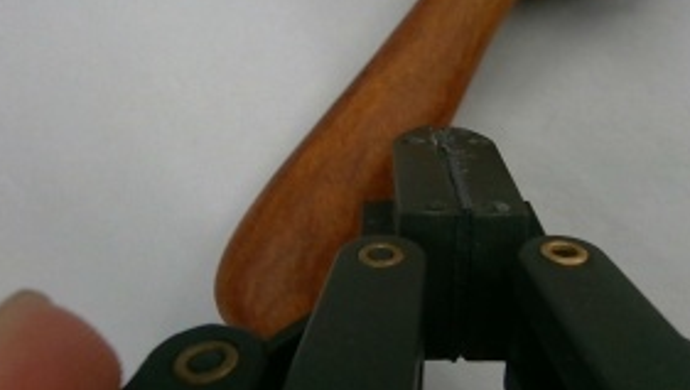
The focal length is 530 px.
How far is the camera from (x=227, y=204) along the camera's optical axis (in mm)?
127

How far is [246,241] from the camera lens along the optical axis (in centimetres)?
11.7

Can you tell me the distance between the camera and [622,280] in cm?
6.7

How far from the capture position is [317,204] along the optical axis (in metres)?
0.112

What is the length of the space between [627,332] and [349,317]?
0.032 metres

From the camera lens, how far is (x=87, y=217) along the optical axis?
0.421 ft

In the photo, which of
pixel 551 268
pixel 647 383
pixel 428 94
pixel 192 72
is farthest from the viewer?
pixel 192 72

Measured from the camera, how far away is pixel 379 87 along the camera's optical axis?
11.4cm

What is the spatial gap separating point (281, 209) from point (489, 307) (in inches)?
2.00

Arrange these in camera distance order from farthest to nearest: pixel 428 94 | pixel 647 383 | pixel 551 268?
pixel 428 94 → pixel 551 268 → pixel 647 383

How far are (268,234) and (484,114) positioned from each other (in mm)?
60

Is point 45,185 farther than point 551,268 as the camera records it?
Yes

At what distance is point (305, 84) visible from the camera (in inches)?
5.21

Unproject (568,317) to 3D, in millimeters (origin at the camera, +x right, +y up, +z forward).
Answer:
(27, -15, 61)

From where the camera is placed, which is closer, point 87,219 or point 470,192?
point 470,192

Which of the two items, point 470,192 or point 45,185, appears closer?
point 470,192

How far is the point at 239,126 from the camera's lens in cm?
13.1

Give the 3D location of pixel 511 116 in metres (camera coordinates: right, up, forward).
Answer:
(0.042, 0.020, 0.129)

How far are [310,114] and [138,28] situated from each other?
4.8 cm

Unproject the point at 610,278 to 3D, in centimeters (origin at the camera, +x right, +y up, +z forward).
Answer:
(3.6, -1.1, 6.8)

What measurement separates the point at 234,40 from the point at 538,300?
3.96 inches

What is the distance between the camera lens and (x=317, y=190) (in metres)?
0.113
